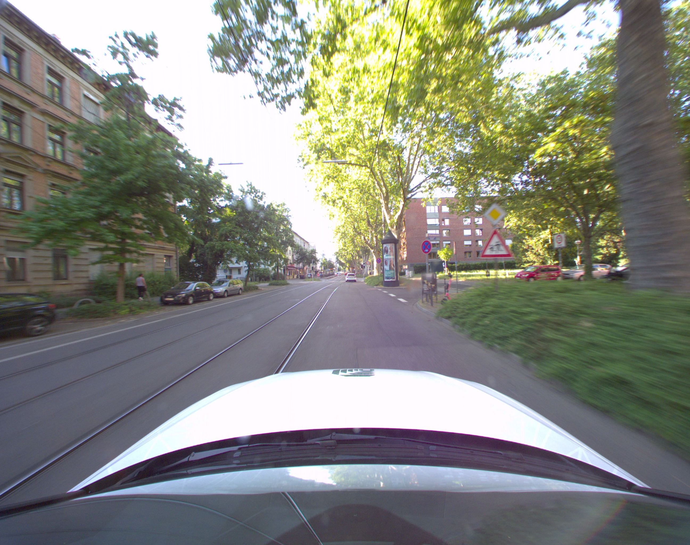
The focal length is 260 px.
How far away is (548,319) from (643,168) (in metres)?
2.69

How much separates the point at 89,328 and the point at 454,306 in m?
12.8

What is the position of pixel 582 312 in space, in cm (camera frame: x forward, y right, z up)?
(397, 358, -63)

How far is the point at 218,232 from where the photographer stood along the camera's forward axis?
86.3ft

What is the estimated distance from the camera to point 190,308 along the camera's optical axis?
45.3 ft

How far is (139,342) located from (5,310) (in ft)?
16.9

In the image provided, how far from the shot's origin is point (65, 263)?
1574 centimetres

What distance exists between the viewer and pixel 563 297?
442cm

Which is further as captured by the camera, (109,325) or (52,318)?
(109,325)

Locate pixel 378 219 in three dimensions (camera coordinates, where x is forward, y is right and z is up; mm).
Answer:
(48942, 5391, 9616)

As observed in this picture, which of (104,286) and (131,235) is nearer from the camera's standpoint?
(131,235)

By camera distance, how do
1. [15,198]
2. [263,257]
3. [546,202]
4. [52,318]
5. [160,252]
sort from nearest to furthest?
[52,318], [15,198], [546,202], [160,252], [263,257]

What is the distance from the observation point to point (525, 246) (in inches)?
1946

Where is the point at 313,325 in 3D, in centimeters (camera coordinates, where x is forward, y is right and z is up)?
(749, -104, -155)

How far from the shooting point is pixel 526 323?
4.34 metres

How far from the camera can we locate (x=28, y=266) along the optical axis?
13.6 metres

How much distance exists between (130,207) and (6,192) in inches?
290

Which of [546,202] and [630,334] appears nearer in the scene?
[630,334]

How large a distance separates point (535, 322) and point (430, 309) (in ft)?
16.8

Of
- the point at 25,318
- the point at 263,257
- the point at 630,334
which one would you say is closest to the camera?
the point at 630,334

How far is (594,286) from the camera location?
5.46m

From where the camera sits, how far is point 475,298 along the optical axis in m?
6.25

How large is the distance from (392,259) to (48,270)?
901 inches
